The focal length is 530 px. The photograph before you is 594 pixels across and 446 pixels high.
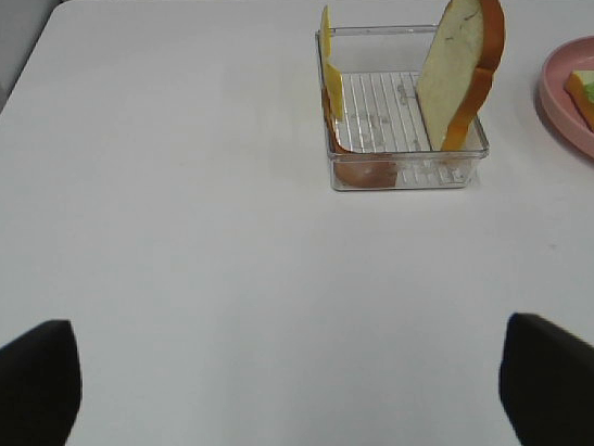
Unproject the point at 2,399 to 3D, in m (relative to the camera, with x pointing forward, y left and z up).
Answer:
(0.091, 0.049, -0.030)

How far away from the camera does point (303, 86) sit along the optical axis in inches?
22.54

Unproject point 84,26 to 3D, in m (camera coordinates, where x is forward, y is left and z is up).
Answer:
(0.640, 0.255, 0.235)

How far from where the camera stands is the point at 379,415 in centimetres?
35.1

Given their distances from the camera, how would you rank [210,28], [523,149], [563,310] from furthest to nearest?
[210,28] > [523,149] > [563,310]

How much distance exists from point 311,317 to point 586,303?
0.21 metres

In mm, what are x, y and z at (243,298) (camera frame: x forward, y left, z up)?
(405, 40, -57)

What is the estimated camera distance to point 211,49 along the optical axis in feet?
2.01

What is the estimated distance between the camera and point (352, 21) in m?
0.65

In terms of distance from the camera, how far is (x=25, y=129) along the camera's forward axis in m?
0.52

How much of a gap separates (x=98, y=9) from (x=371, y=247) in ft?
1.57

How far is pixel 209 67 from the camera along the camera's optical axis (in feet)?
1.94

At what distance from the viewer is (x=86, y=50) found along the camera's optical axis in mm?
609

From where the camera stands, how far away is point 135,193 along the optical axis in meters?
0.47

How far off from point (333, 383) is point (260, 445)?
62 mm

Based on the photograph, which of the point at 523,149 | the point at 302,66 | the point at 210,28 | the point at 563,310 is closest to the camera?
the point at 563,310

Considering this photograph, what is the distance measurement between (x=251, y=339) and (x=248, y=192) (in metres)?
0.14

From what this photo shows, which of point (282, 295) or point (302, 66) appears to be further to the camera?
point (302, 66)

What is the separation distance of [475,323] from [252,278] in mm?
168

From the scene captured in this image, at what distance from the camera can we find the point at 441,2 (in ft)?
2.23

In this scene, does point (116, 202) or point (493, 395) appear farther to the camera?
point (116, 202)

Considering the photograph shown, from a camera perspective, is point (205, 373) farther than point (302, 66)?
No

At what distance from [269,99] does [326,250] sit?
20.1 centimetres
